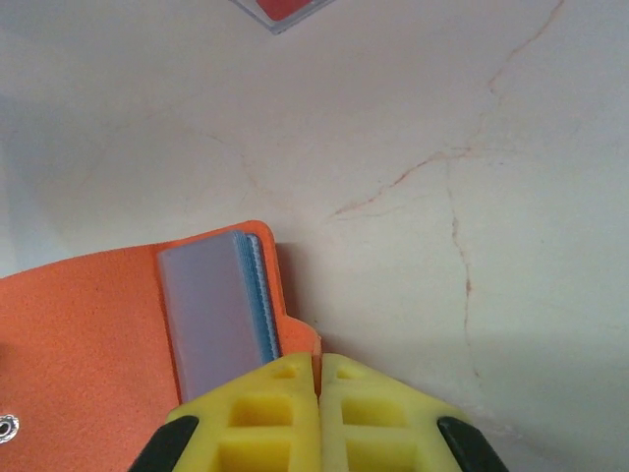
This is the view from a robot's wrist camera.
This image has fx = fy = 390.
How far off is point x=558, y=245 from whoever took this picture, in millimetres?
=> 88
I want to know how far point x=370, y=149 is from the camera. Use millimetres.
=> 113
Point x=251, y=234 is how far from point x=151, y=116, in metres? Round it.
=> 0.09
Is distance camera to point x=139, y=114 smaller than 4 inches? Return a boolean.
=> False
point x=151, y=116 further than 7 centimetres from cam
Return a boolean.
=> True
